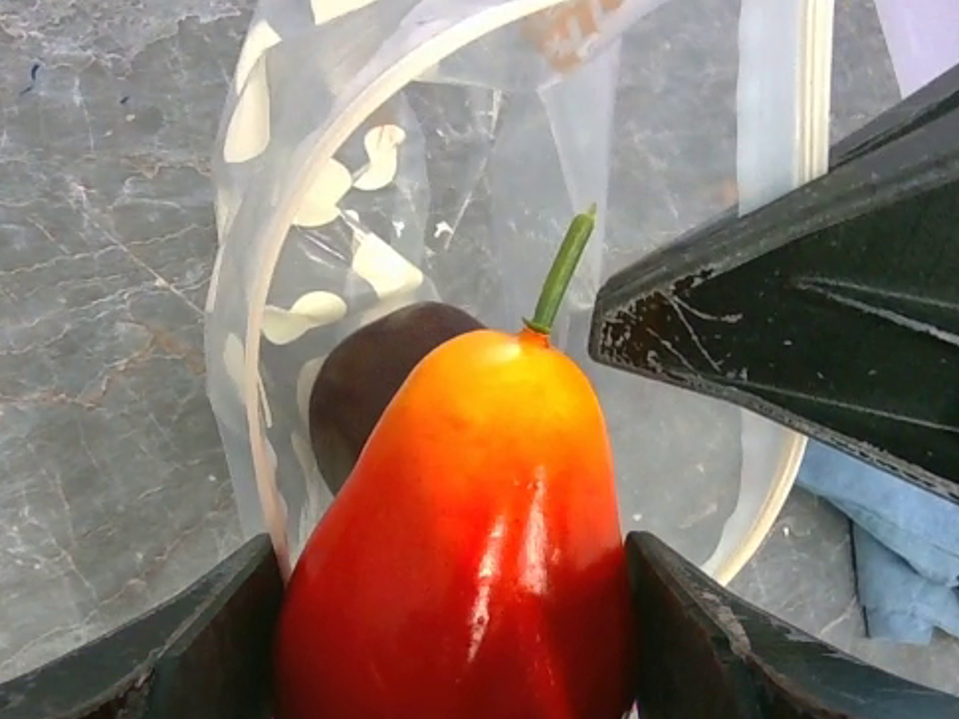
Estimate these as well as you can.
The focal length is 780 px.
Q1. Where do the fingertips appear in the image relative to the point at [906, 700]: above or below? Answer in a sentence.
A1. The fingertips appear above the point at [906, 700] in the image.

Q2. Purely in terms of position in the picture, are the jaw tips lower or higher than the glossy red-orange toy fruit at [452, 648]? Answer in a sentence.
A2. In the picture, the jaw tips appear higher than the glossy red-orange toy fruit at [452, 648].

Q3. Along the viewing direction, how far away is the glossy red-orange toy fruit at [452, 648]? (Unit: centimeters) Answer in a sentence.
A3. It's 10.7 cm away.

